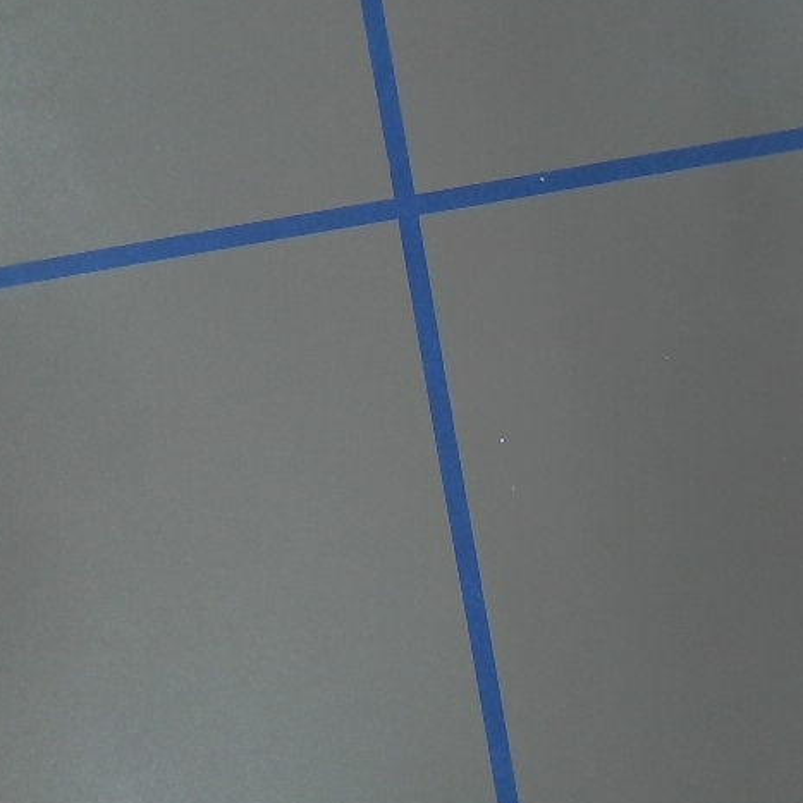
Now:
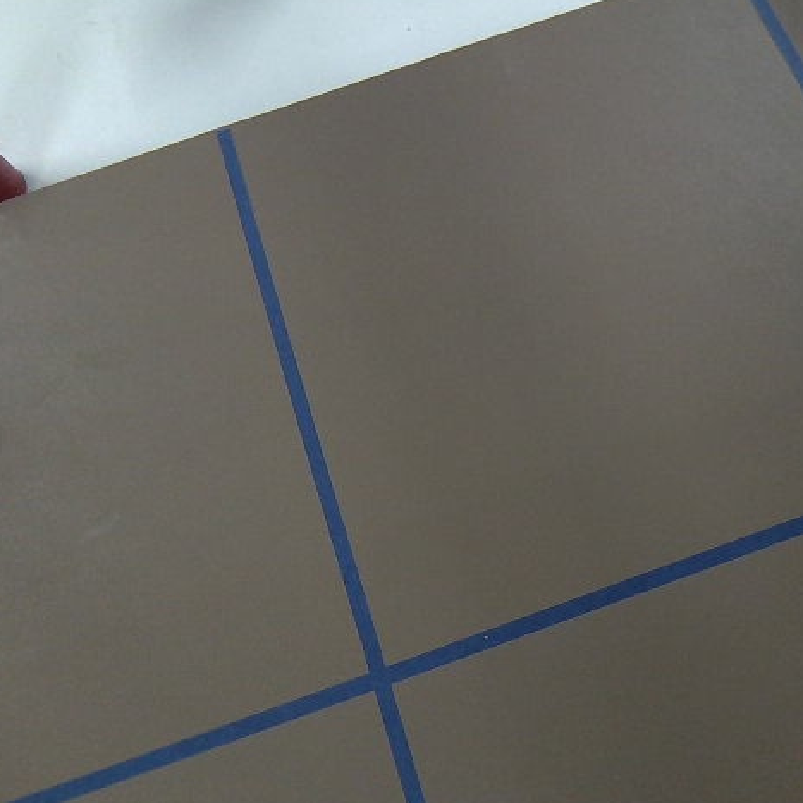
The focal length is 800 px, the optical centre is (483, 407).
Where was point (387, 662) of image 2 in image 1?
[417, 190]
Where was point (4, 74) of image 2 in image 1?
out of view
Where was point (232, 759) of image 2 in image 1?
[218, 269]
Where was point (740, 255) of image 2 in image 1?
out of view
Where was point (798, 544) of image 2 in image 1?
out of view
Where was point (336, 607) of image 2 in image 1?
[362, 112]
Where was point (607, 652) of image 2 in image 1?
[687, 221]
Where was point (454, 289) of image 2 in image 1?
out of view
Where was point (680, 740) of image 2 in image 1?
[750, 333]
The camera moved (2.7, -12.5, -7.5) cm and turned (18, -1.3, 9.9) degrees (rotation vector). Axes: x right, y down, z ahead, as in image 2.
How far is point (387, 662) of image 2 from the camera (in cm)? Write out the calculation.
In image 1: (417, 190)
Lens distortion: small
Without the rotation = (417, 190) rotated by (-18, 1.3, -9.9) degrees = (423, 458)
Shift in y = 458 - 662 = -204 px
Pixels from centre = 458 - 407 = 51 px
Depth = (focal length * move down - pixels from centre * move ahead) / shift = (800 * (-12.5) - 51 * (-7.5)) / (-204) = (-10000 - (-382.5)) / (-204) = -9617.5 / (-204) = 47.1 cm
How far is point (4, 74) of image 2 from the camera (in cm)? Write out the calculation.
In image 1: out of view, so can't triangulate
Depth by eye ~ 68.5 cm
